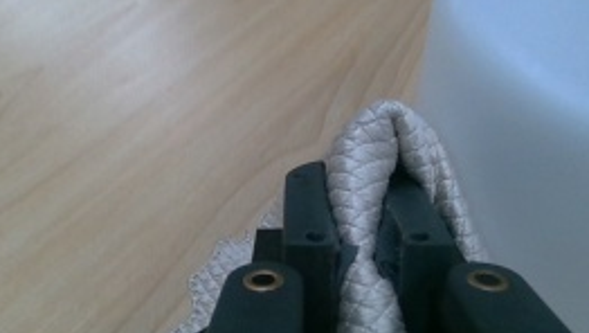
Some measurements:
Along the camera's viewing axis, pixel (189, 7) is 29.8 centimeters out.
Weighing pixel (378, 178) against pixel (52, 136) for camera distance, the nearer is pixel (378, 178).
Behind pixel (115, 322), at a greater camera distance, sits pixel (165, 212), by 2.9 centimeters.
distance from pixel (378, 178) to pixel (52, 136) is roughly 19.2 centimeters
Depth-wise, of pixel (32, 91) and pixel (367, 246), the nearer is pixel (367, 246).
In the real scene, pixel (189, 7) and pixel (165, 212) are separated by 15.1 centimeters, point to point.
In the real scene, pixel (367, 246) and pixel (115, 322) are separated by 12.2 centimeters, point to point.
